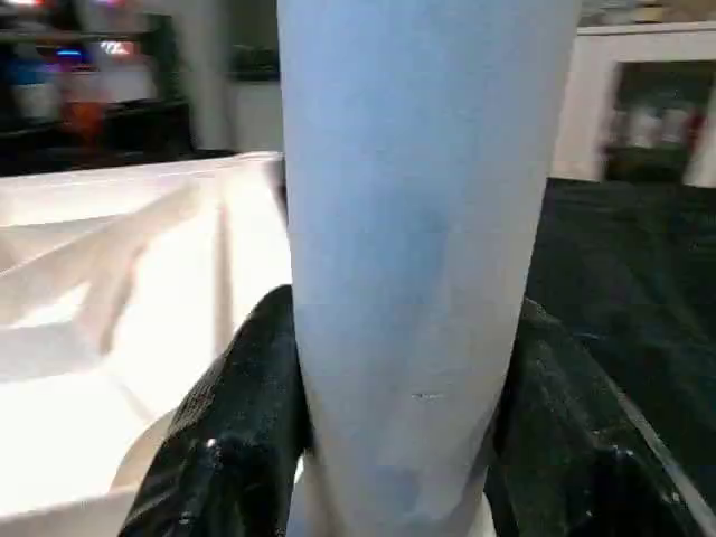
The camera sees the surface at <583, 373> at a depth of 7.2 centimetres.
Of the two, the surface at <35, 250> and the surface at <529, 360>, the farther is the surface at <35, 250>.
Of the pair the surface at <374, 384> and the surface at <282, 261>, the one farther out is the surface at <282, 261>.
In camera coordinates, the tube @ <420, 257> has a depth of 5.9 centimetres.
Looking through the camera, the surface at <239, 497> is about 6.2 centimetres away.
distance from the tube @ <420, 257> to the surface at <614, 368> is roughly 16.6 centimetres
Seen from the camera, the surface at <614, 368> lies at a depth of 18.4 centimetres.
